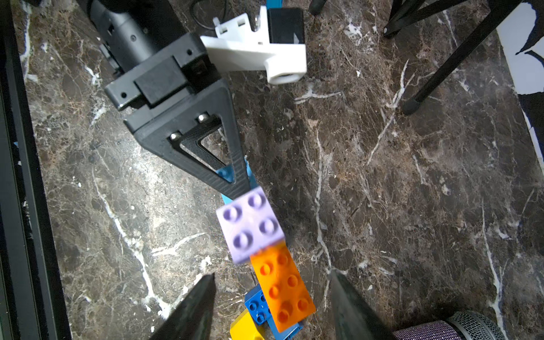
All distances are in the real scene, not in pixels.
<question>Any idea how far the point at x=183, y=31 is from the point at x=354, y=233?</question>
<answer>Around 28.8 centimetres</answer>
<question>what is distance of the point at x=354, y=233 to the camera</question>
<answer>Around 27.1 centimetres</answer>
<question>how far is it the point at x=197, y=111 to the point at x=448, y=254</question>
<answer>Around 37.9 centimetres</answer>
